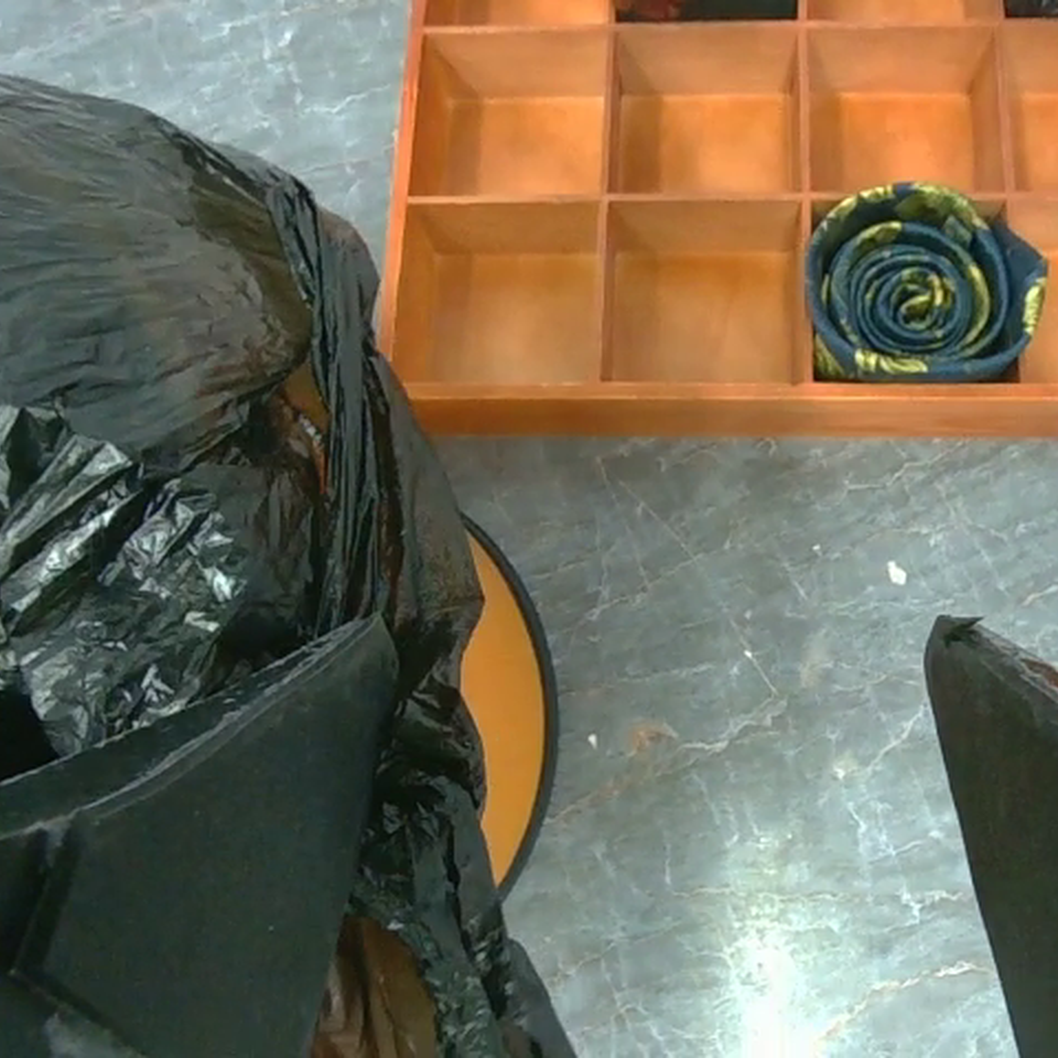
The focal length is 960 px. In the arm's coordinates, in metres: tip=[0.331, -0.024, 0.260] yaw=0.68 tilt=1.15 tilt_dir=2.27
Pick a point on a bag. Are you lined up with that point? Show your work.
Bag: at (3, 355)
Going straight down, the gripper lands at: (686, 730)
Gap right in the image ≈ -0.095 m
Gap up in the image ≈ 0.038 m
Image right, in the arm's axes = (cos(yaw), sin(yaw)) = (cos(0.68), sin(0.68)) = (0.778, 0.629)
Image up, in the arm's axes = (-sin(yaw), cos(yaw)) = (-0.629, 0.778)
Move = gap right × image right + gap up × image up = -0.095 × (0.778, 0.629) + 0.038 × (-0.629, 0.778) = (-0.098, -0.030) m
Target = tip + move = (0.331, -0.024) + (-0.098, -0.030) = (0.233, -0.054) m
Length of the move = √((-0.098)² + (-0.030)²) = 0.102 m
Lined up (within 0.02 m)? 0.102 ≥ 0.02, so no
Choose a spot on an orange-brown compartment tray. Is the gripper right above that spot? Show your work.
Orange-brown compartment tray: at (818, 221)
Going straight down, the gripper lands at: (686, 730)
Gap right in the image ≈ 0.057 m
Gap up in the image ≈ 0.206 m
Image right, in the arm's axes = (cos(yaw), sin(yaw)) = (cos(0.68), sin(0.68)) = (0.778, 0.629)
Image up, in the arm's axes = (-sin(yaw), cos(yaw)) = (-0.629, 0.778)
Move = gap right × image right + gap up × image up = 0.057 × (0.778, 0.629) + 0.206 × (-0.629, 0.778) = (-0.085, 0.196) m
Target = tip + move = (0.331, -0.024) + (-0.085, 0.196) = (0.246, 0.172) m
Length of the move = √((-0.085)² + 0.196²) = 0.214 m
Lined up (within 0.02 m)? 0.214 ≥ 0.02, so no
